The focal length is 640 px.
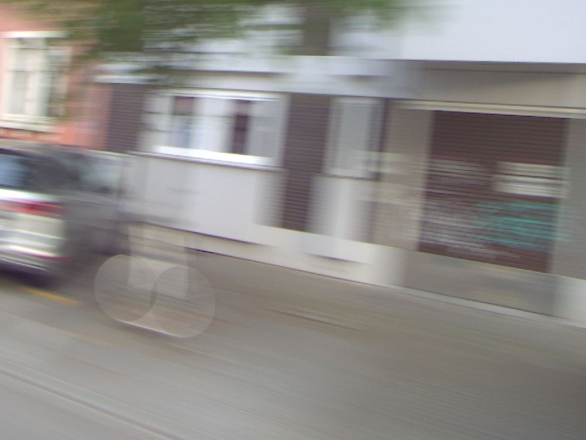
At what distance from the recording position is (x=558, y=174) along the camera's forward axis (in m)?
9.55

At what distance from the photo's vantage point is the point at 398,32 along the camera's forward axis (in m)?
5.41

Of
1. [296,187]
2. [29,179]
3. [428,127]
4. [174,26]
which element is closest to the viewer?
[29,179]

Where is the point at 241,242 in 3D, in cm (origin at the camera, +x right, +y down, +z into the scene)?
(-91, 38, 1111)

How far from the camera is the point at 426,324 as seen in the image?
8261 mm

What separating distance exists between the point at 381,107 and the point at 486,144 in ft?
5.18

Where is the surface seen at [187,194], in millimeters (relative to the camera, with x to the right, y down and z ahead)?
(-1900, -441, 11366)

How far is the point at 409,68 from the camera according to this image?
33.1ft

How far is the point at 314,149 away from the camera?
1064cm

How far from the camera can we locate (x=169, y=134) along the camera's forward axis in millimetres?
6259

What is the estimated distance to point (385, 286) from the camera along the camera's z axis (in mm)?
10282

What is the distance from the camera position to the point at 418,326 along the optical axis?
8062 millimetres

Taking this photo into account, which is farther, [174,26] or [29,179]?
[174,26]

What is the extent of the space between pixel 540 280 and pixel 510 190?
1.24 m

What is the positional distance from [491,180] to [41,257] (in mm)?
6523

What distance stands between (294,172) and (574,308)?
170 inches

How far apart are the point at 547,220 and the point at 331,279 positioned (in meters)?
3.15

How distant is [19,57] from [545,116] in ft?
34.0

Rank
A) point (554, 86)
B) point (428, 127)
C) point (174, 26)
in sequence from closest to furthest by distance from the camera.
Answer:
point (174, 26), point (554, 86), point (428, 127)

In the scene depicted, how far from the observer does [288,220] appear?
35.5ft

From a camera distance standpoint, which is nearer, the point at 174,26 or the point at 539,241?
the point at 174,26

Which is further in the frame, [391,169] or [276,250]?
[276,250]

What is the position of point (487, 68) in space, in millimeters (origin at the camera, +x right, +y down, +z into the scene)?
(2694, -2079, 9556)
